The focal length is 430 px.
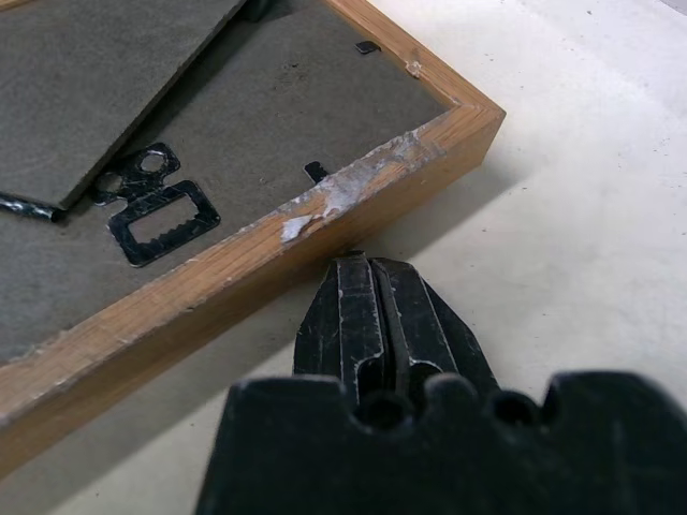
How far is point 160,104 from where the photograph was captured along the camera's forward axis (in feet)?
0.400

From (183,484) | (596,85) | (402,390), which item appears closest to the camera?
(402,390)

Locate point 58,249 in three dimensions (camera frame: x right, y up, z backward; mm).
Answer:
(-64, 2, -96)

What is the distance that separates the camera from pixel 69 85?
121 mm

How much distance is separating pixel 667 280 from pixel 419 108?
8.3 cm

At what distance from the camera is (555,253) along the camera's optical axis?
11.6 centimetres

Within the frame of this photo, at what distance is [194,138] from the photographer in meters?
0.115

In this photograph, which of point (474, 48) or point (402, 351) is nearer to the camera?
point (402, 351)

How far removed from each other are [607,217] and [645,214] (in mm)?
13

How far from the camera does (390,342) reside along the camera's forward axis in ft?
0.236

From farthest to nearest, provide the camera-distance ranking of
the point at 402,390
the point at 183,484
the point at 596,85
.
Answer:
the point at 596,85 > the point at 183,484 > the point at 402,390

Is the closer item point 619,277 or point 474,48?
point 619,277

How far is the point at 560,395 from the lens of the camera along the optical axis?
0.058 m

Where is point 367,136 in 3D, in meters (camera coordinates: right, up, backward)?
(0.008, 0.033, -0.116)

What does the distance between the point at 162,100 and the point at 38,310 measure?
68 millimetres

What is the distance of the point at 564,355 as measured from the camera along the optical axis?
0.358ft

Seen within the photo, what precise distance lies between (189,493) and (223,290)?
46 millimetres

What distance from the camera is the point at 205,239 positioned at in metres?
0.099

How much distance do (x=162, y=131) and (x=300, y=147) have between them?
1.54 inches

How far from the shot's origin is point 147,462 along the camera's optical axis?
0.096 metres

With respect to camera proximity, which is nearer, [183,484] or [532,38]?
[183,484]

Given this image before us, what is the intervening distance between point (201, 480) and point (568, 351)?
9.5 cm

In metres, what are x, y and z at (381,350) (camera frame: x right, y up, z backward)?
(0.007, -0.015, -0.068)
